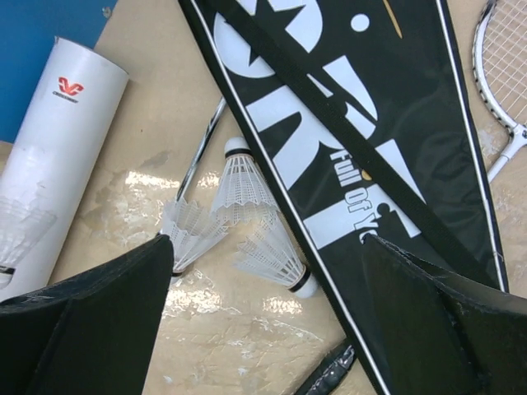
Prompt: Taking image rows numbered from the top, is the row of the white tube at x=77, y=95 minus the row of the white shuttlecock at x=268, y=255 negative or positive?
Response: negative

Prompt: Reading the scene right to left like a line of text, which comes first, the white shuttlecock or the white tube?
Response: the white shuttlecock

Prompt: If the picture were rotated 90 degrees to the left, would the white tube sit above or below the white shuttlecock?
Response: below

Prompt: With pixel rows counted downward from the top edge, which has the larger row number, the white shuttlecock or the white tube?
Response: the white shuttlecock

